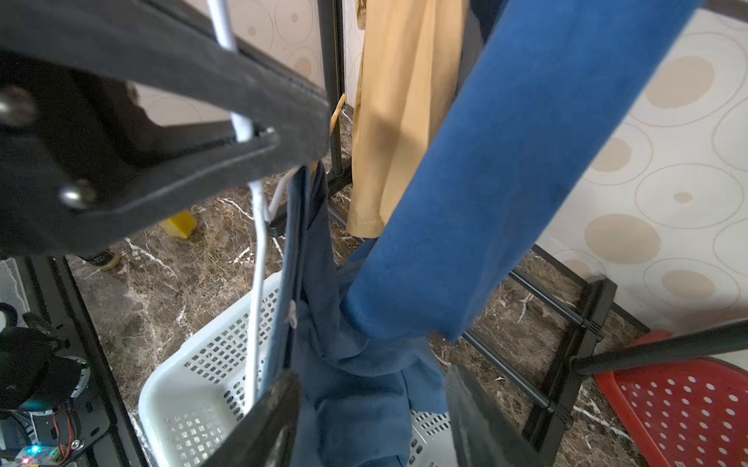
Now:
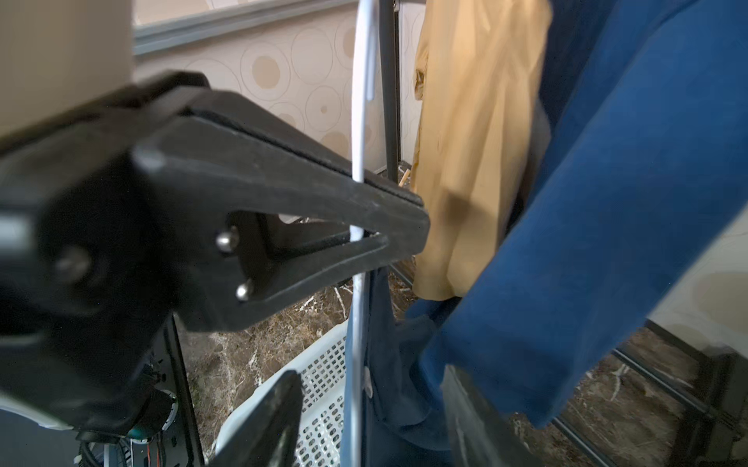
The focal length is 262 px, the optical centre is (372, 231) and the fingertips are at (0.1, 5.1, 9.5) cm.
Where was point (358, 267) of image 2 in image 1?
[246, 171]
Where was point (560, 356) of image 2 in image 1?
[468, 272]
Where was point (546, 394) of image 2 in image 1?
[457, 308]
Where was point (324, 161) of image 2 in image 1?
[174, 12]
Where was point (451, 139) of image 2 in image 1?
[383, 59]
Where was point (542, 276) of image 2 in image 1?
[455, 189]
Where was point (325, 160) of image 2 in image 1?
[176, 12]
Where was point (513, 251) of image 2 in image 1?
[431, 164]
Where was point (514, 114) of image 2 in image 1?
[445, 21]
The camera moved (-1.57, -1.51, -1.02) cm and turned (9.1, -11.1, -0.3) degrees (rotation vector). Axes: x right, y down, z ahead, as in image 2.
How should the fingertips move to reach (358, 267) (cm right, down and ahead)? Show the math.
Same point in image 1: (246, 171)
Lens distortion: small
Corrected for the turn = (246, 171) rotated by (-9.1, 11.1, 0.3) degrees = (306, 216)
Disparity in x = 306 - 358 = -52 px
Pixels from centre = 306 - 372 = -66 px
Depth = (focal length · move right - pixels from centre · move ahead) / disparity = (262 · (-1.57) - (-66) · (-1.02)) / (-52) = (-411.34 - 67.32) / (-52) = -478.66 / (-52) = 9.2 cm
Right of the camera = (x - centre x) · depth / focal length = (358 - 372) · 9.2 / 262 = -0.5 cm
Down from the camera = (y - centre y) · depth / focal length = (267 - 231) · 9.2 / 262 = 1.3 cm
From the fingertips = (right, down, depth) - fingertips = (-0.5, 1.3, 9.2) - (0.1, 5.1, 9.5) = (-0.6, -3.8, -0.3) cm
Between the fingers? no
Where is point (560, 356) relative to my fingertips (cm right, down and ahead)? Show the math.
Same point in image 1: (468, 272)
Lens distortion: small, but non-square pixels can throw off triangulation
Depth ≈ 12.3 cm
Right of the camera ≈ 8.8 cm
Down from the camera ≈ 5.5 cm
From the fingertips = (right, down, depth) - fingertips = (8.8, 5.5, 12.3) - (0.1, 5.1, 9.5) = (8.7, 0.4, 2.8) cm
Between the fingers? no
